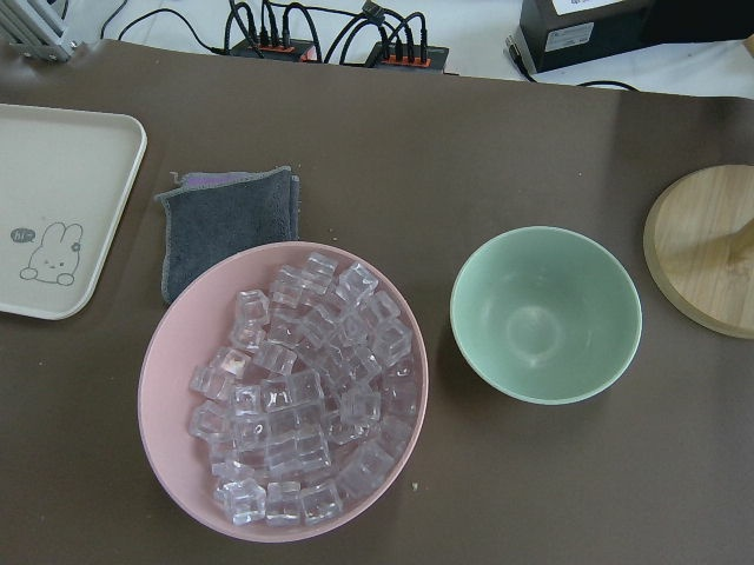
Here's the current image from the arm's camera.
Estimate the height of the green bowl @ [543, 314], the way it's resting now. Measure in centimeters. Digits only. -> 5.5
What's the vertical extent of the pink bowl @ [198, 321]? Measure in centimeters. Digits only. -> 9.3
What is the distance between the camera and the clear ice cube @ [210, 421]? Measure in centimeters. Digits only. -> 40.6
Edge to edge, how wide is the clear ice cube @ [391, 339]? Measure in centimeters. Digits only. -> 3.0
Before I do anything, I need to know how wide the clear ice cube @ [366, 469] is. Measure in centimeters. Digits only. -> 3.6
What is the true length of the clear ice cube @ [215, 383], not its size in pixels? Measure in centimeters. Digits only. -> 3.3
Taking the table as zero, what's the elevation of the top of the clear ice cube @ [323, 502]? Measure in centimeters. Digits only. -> 8.9
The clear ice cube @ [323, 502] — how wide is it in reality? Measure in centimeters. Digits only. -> 2.5
